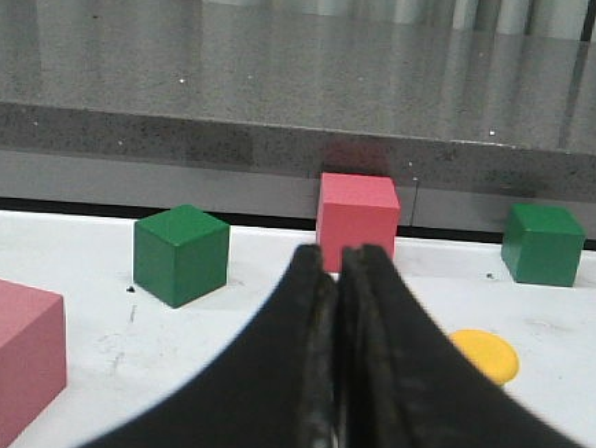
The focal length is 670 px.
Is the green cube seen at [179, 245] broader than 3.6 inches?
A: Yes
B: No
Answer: B
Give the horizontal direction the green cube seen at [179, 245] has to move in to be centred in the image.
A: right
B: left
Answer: A
